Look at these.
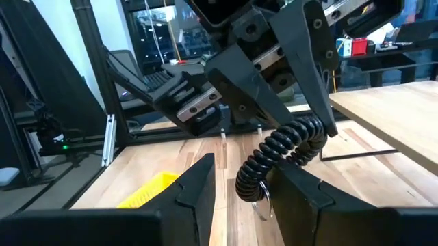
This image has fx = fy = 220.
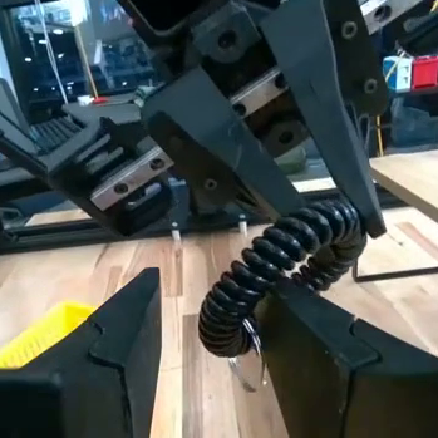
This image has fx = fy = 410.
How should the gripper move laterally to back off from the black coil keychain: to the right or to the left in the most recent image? left
